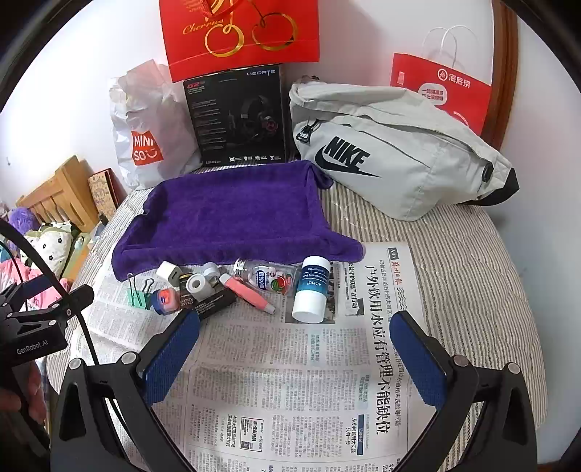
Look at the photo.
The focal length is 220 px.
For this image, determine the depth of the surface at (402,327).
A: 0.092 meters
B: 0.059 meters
A
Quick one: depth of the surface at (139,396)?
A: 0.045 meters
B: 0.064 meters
A
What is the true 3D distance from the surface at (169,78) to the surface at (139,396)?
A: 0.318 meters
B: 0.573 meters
B
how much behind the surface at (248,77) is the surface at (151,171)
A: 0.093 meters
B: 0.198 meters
A
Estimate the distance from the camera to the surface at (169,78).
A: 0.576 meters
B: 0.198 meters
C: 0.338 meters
C
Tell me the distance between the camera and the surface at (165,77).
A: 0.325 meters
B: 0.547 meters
A
